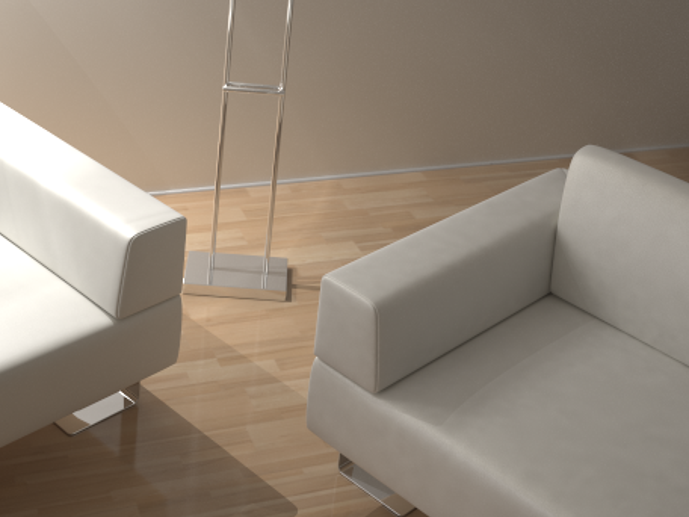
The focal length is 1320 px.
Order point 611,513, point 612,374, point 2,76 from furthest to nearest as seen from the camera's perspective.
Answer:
point 2,76
point 612,374
point 611,513

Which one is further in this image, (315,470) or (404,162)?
(404,162)

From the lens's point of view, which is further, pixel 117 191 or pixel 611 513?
pixel 117 191

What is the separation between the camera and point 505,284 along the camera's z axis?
123 inches

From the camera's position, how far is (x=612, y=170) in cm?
312

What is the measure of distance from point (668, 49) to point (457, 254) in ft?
7.09

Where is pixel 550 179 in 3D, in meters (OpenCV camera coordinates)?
(0.52, -0.20, 3.38)

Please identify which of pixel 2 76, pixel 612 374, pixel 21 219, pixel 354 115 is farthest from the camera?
pixel 354 115

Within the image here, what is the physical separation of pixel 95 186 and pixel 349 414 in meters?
0.77

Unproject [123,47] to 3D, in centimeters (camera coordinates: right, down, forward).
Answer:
(-68, -63, 402)

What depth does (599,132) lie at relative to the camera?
4875mm

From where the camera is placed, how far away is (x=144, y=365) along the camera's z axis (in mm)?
3145

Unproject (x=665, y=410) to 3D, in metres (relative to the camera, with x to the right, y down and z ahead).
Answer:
(0.67, 0.31, 2.90)

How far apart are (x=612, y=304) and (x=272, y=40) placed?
1.56 meters

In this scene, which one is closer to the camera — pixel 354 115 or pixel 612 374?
pixel 612 374

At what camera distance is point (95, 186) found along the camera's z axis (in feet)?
10.2

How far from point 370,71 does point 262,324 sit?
41.3 inches

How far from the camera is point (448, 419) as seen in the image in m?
2.83

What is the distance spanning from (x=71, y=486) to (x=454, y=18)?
204 centimetres

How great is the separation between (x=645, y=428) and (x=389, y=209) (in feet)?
5.57

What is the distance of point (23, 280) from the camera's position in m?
3.09

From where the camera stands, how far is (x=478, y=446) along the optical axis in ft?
9.09

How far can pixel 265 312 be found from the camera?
3.81m
